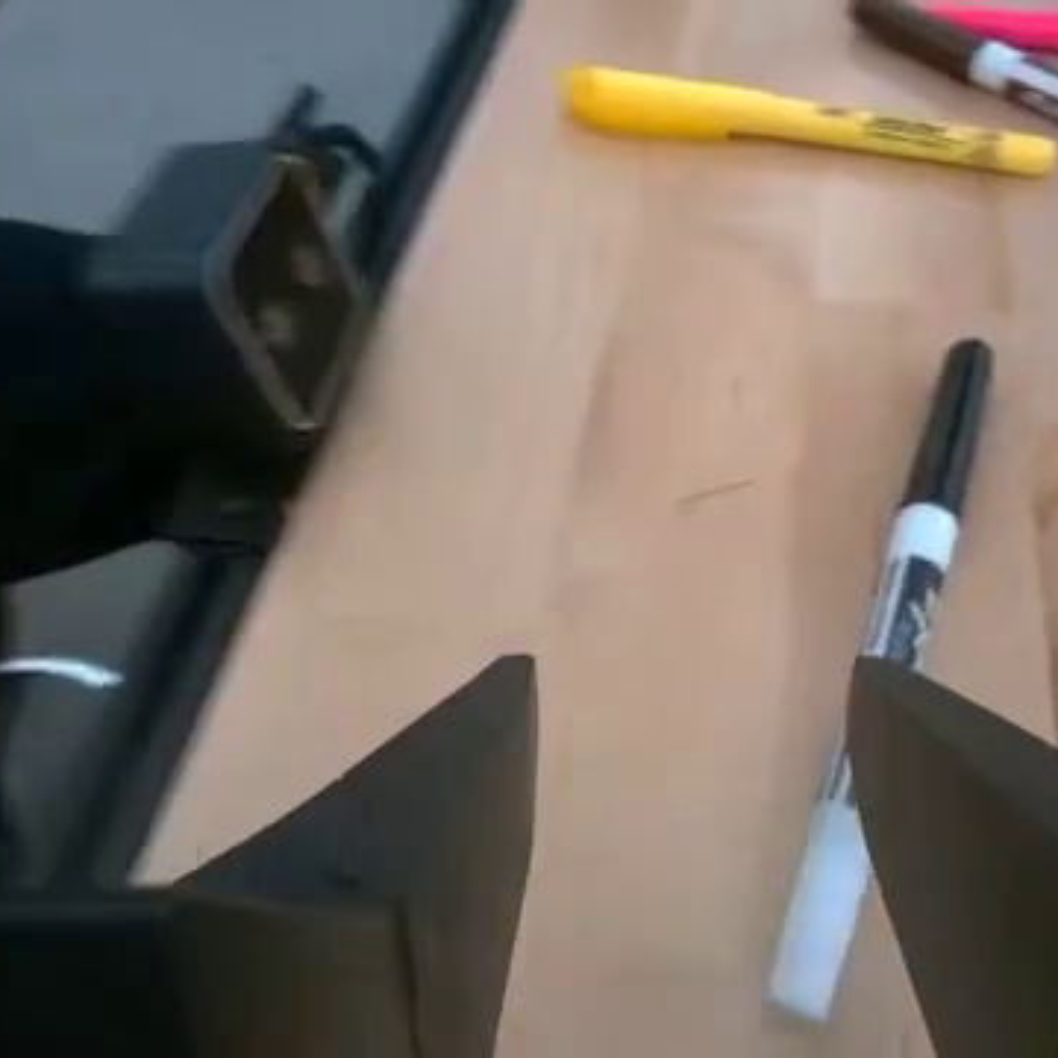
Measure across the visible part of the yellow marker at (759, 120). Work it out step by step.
Real span ≈ 12.8 cm
Endpoints: (569, 93), (1052, 162)
Span in pixels = √((1052 - 569)² + (162 - 93)²) = 488 px
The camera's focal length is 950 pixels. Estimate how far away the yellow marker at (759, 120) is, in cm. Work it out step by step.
Depth = focal length × real span / span in pixels = 950 × 12.8 / 488 = 24.9 cm
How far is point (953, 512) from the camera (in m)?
0.17
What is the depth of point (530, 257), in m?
0.24
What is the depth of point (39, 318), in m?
0.24
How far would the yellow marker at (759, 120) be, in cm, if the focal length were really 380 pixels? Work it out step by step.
Depth = focal length × real span / span in pixels = 380 × 12.8 / 488 = 10.0 cm
